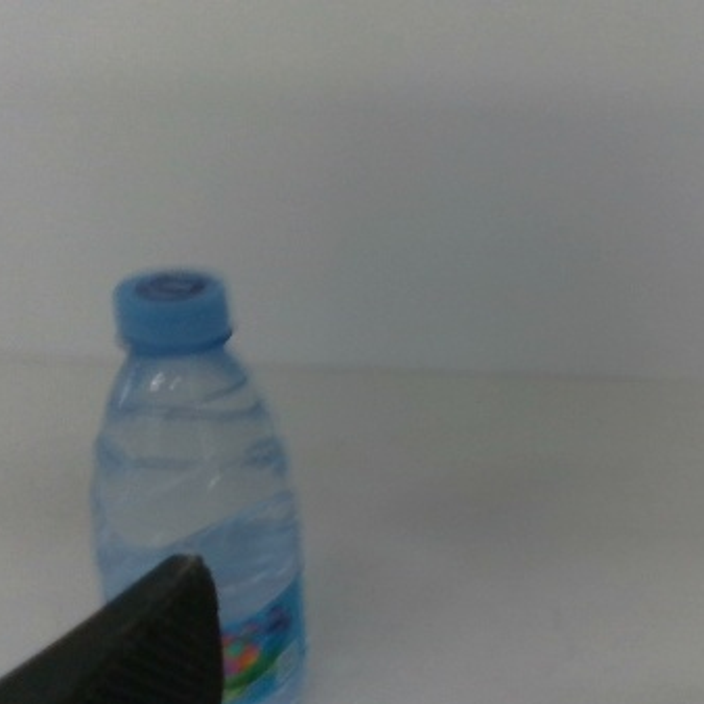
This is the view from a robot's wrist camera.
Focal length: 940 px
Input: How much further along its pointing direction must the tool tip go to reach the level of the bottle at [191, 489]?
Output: 14.3 centimetres
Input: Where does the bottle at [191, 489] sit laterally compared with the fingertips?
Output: left: 8.3 centimetres
